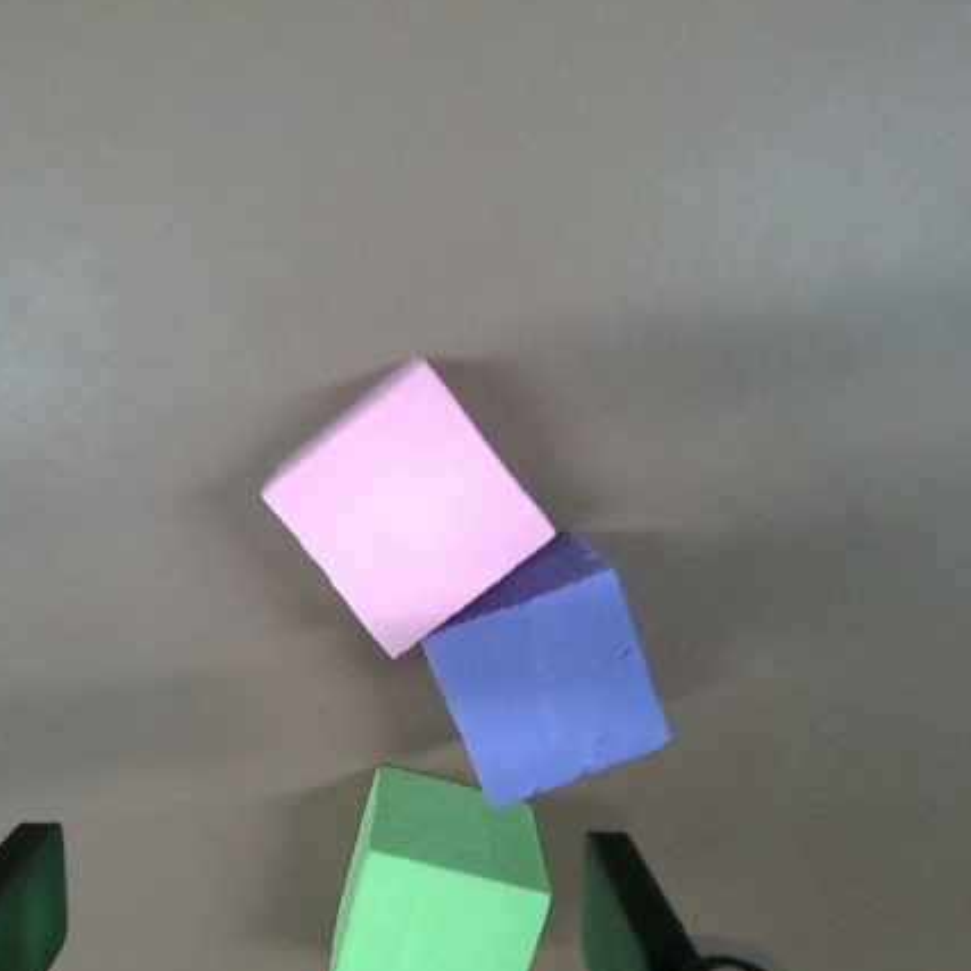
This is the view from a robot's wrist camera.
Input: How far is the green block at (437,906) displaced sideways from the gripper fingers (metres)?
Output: 0.03 metres to the right
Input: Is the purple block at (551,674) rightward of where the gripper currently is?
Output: yes
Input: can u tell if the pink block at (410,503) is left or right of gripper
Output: right
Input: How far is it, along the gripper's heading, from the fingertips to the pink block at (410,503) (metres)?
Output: approx. 0.09 metres
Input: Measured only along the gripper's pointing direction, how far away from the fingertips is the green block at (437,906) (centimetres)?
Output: approx. 11 centimetres
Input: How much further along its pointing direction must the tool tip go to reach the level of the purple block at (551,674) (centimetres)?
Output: approx. 10 centimetres
